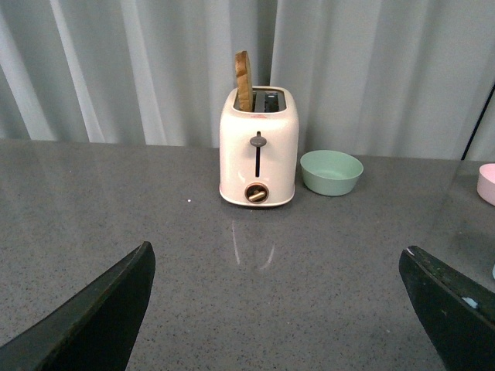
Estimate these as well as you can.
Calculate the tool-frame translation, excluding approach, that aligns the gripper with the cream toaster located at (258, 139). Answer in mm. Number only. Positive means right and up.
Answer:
8, -92
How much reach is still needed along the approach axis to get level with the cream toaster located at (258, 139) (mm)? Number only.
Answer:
348
